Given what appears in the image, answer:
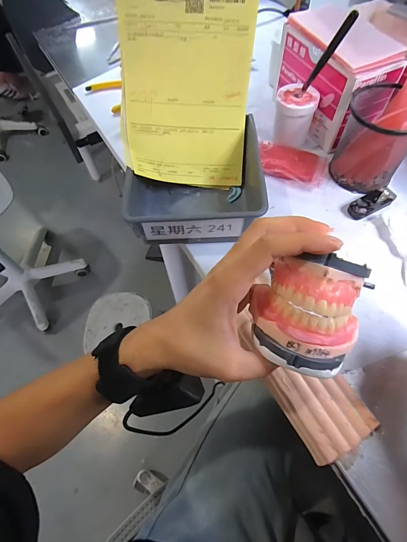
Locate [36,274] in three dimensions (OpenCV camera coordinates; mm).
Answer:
(-681, 15, 1244)

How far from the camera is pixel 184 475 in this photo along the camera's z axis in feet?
1.476

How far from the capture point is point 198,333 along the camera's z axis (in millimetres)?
220

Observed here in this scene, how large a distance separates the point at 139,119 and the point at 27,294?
1.045 m

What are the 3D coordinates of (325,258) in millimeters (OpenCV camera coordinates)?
(79, -8, 200)

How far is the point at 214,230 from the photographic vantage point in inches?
13.80

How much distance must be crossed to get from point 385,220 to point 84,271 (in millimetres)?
1214

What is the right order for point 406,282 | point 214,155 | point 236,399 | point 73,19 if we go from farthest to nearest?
point 73,19, point 236,399, point 214,155, point 406,282

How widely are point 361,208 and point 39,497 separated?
3.823 feet

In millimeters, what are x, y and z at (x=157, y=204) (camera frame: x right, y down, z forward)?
(-62, -89, 412)

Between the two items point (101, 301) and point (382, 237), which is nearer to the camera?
point (382, 237)

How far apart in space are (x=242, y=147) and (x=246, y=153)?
1.0cm

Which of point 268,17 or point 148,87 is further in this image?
point 268,17

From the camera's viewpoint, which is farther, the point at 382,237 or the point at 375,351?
the point at 382,237

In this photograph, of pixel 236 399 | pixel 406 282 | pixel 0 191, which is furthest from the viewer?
pixel 0 191

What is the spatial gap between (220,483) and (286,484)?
0.116 m

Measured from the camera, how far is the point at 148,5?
0.329m

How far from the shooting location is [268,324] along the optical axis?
0.222 meters

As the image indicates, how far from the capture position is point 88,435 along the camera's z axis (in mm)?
1028

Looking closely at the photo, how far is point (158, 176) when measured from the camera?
389mm

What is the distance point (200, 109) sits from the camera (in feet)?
1.277

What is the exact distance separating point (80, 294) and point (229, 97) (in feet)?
3.835

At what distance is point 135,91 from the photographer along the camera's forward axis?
1.214 feet
